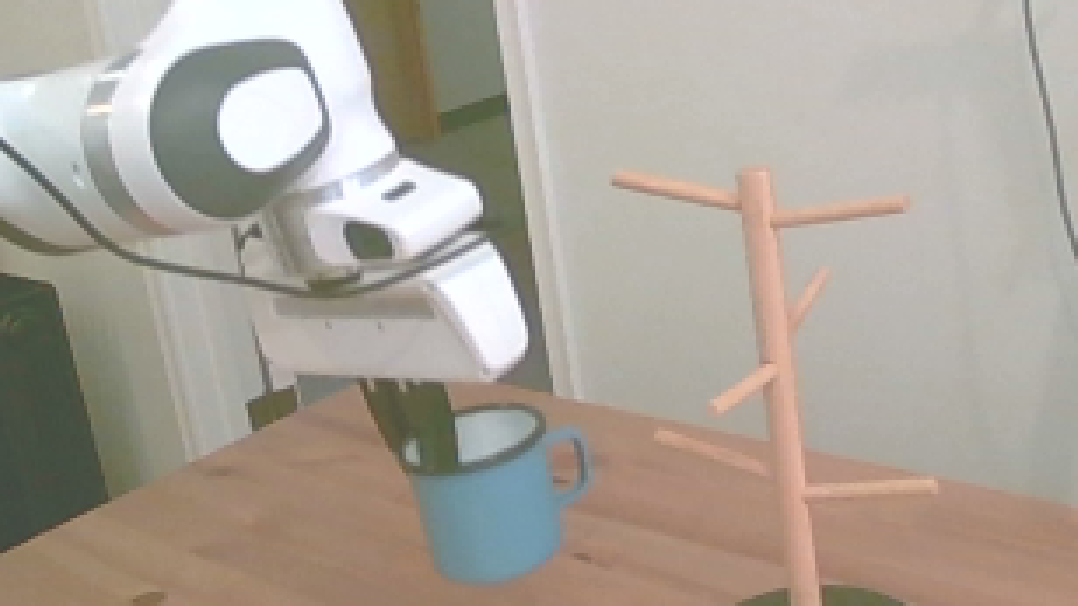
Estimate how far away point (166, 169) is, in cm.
64.6
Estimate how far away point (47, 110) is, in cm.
68.7
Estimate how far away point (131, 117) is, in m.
0.649
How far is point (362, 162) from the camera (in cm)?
75.2
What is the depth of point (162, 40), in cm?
68.0
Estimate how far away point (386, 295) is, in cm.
77.3
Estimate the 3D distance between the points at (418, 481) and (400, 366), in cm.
9.0
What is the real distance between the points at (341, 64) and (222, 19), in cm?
7.3
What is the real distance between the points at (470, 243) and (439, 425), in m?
0.132
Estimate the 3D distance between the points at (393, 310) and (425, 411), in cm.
7.2
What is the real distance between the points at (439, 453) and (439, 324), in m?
0.110
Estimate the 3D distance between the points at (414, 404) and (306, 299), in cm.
9.0
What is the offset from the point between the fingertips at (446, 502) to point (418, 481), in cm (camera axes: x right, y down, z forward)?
-1.6, -1.5, -1.0
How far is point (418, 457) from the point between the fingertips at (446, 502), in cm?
4.0
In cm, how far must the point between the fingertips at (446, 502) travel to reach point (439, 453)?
4.1
